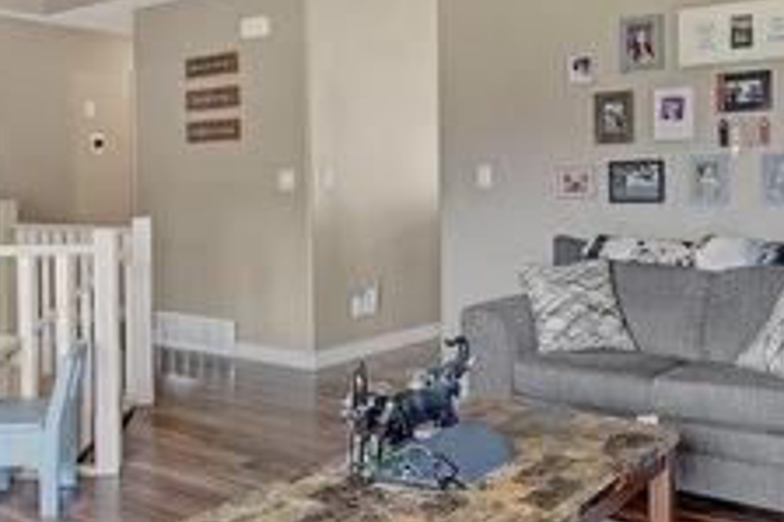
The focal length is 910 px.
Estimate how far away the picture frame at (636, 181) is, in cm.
424.4
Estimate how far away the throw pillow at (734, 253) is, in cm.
375.8
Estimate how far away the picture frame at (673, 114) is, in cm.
413.7
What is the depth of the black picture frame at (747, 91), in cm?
395.3
